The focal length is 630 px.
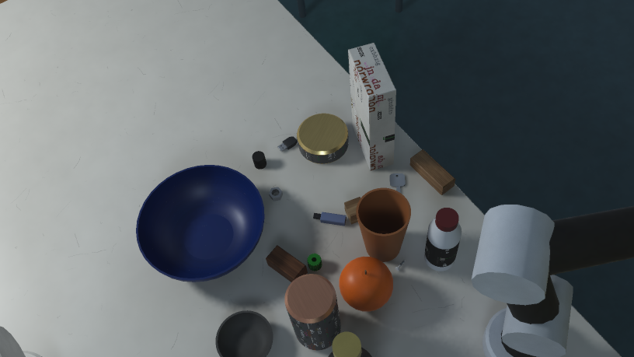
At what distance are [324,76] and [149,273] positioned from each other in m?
0.465

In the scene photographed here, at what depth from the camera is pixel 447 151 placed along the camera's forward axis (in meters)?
2.098

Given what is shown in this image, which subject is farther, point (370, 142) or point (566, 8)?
point (566, 8)

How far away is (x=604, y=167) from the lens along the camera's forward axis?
2016 mm

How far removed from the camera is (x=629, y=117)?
2.109 m

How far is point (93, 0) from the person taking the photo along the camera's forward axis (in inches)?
51.45

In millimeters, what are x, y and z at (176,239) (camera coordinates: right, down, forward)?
(-221, 97, 983)

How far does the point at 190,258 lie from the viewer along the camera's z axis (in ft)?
3.167

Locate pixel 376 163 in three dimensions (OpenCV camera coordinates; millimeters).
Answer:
(96, -24, 1013)

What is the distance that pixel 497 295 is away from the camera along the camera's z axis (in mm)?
647

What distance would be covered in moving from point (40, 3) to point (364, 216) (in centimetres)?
88.2

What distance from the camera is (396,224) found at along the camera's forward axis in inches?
36.66

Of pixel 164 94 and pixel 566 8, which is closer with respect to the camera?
pixel 164 94

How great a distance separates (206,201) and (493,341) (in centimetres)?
48.4

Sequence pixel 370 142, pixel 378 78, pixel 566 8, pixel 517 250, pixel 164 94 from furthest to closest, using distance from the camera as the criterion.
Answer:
pixel 566 8, pixel 164 94, pixel 370 142, pixel 378 78, pixel 517 250

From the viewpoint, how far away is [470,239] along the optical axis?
3.113ft

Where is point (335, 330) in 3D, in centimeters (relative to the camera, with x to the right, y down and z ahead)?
(2.5, 20.5, 84.7)

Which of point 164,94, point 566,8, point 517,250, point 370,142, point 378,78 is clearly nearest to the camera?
point 517,250

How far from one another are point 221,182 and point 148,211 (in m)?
0.123

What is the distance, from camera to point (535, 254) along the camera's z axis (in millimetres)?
610

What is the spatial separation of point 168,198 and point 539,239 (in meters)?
0.591

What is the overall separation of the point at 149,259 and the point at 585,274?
1386mm
